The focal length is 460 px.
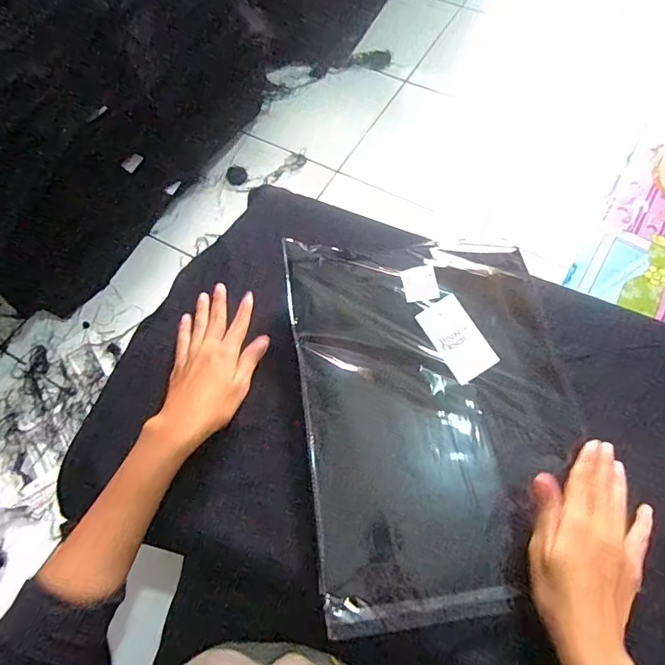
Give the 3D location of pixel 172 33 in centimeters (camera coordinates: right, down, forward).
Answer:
(-22.4, -41.8, 64.6)

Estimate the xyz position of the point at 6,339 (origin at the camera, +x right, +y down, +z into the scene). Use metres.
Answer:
(-0.542, 0.012, 0.769)

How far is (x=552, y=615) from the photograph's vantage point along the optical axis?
0.341m

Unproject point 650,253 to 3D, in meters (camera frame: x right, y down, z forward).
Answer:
(0.557, -0.138, 0.810)

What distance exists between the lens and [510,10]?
1142 mm

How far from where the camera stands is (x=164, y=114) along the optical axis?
721mm

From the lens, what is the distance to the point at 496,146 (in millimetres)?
952

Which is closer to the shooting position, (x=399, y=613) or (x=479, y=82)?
(x=399, y=613)

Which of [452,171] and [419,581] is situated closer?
[419,581]

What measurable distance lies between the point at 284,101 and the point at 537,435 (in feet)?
2.912

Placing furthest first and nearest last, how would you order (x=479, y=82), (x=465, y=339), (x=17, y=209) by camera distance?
(x=479, y=82) → (x=17, y=209) → (x=465, y=339)

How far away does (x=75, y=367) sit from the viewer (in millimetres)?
742

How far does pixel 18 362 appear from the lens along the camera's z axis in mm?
739

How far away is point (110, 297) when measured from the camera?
2.629 ft

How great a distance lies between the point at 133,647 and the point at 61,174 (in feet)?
2.081

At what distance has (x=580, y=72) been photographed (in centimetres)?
103.3

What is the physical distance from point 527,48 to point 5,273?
1168 millimetres

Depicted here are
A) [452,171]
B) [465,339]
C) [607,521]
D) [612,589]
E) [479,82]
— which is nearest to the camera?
[612,589]

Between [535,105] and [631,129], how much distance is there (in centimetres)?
19.4

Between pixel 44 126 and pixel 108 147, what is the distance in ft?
0.321

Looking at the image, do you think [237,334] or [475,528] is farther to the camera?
[237,334]

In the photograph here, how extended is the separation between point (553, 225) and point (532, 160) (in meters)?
0.164

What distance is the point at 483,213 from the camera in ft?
2.880
